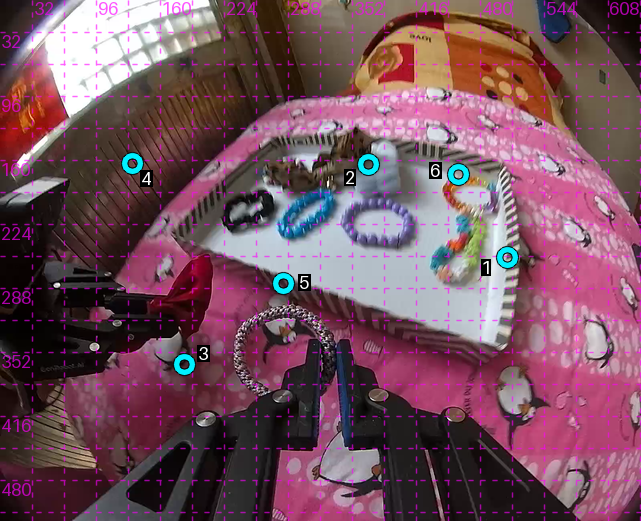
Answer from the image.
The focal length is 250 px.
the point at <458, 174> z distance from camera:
24.6 cm
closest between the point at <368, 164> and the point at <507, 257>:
The point at <507, 257>
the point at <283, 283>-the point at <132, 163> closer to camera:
The point at <283, 283>
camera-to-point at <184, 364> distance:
18.9 cm
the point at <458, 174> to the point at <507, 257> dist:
14.5 cm
